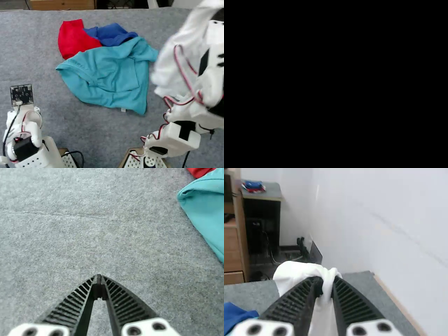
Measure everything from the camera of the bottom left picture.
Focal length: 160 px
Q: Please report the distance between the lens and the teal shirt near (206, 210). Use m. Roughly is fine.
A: Approximately 0.20m.
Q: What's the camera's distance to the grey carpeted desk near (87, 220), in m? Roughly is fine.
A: Approximately 0.26m.
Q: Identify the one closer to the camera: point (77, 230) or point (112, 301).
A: Point (112, 301).
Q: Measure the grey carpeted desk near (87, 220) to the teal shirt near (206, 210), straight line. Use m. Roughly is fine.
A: Approximately 0.17m.
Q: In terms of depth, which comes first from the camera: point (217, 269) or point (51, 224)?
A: Point (217, 269).
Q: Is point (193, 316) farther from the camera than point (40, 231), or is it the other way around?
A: Point (40, 231).
